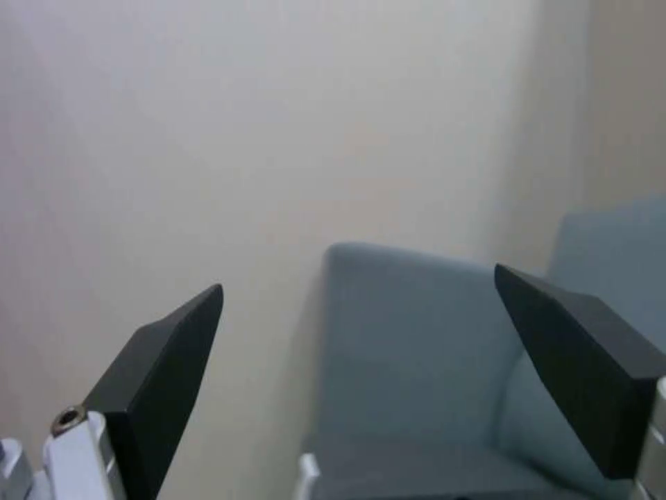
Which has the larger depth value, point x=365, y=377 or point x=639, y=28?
From the camera's viewpoint, the farther of point x=365, y=377 and point x=639, y=28 is point x=639, y=28.
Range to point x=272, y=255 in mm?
The camera depth at point x=272, y=255 is 860 mm.
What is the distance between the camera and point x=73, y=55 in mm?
From the viewpoint of this photo, point x=73, y=55 is 797 mm away.
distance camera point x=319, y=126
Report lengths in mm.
The camera depth at point x=319, y=126 is 891 mm.
